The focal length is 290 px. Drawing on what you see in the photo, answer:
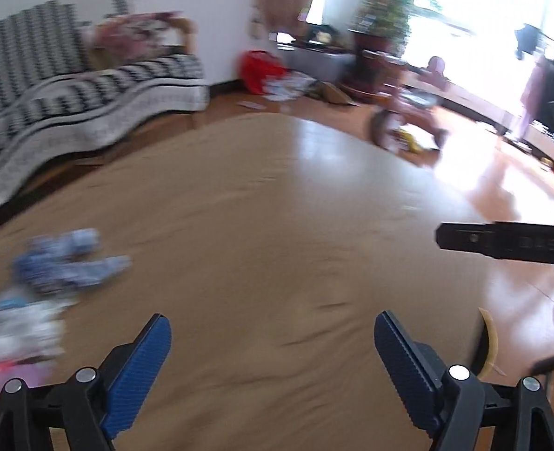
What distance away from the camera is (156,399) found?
17.1cm

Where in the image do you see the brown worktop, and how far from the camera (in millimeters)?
(269, 216), 331 millimeters

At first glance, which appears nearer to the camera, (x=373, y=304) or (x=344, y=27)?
(x=373, y=304)

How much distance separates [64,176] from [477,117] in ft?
11.489

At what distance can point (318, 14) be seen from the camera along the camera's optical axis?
2181mm

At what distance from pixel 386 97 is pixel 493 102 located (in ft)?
6.739

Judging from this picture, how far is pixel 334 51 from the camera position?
2156 mm

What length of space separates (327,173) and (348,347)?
0.858ft

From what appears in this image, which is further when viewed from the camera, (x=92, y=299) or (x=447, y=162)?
(x=447, y=162)

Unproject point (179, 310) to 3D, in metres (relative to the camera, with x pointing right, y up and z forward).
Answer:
(-0.085, -0.074, 0.233)

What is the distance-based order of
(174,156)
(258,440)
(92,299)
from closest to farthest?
(258,440) → (92,299) → (174,156)

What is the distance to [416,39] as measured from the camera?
2.296 m

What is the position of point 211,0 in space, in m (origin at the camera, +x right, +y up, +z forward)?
(-0.432, 1.553, 1.472)

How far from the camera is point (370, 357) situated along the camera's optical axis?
20.9cm

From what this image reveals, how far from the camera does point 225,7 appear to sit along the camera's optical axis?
1589 mm

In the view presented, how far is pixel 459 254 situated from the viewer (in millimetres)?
305

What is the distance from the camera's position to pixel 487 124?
2.347 m

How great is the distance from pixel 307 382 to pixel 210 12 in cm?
213.4
